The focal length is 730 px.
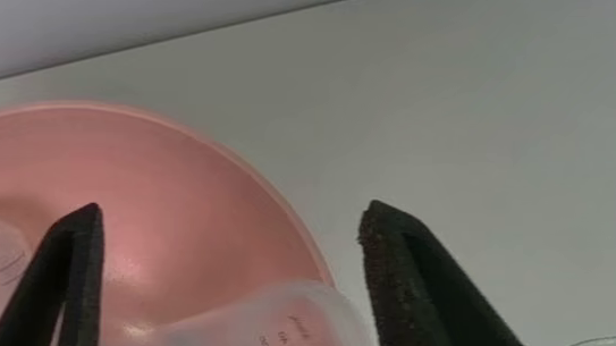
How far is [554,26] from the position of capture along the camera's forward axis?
0.38 m

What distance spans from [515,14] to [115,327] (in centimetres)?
24.1

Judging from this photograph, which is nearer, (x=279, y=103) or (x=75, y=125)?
(x=75, y=125)

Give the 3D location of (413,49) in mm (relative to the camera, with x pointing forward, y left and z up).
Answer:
(352, -45, 55)

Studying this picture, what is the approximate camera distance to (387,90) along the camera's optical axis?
339 mm

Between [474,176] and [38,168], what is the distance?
0.611 feet

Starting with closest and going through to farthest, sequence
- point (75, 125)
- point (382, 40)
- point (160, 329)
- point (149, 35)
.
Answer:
1. point (75, 125)
2. point (160, 329)
3. point (149, 35)
4. point (382, 40)

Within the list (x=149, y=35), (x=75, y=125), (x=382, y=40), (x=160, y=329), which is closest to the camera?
(x=75, y=125)

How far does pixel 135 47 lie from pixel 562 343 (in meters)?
0.21

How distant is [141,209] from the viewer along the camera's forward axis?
0.24m

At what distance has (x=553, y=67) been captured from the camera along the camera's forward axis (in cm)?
36.4

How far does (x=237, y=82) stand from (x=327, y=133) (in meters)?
0.04

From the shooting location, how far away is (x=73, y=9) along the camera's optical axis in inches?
11.02

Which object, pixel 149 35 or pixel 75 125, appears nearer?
pixel 75 125

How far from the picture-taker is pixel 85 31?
0.965 feet

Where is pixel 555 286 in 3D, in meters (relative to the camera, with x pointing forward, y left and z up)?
(0.314, -0.097, -0.047)

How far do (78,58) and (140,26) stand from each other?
3.0cm

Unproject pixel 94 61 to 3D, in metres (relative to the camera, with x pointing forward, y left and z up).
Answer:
(0.311, 0.092, 0.048)

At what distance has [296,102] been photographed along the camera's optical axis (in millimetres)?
325

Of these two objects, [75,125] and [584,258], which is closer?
[75,125]

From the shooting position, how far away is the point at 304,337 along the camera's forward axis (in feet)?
0.67

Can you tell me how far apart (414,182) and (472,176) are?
0.03 m

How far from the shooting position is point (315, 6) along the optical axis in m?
0.35
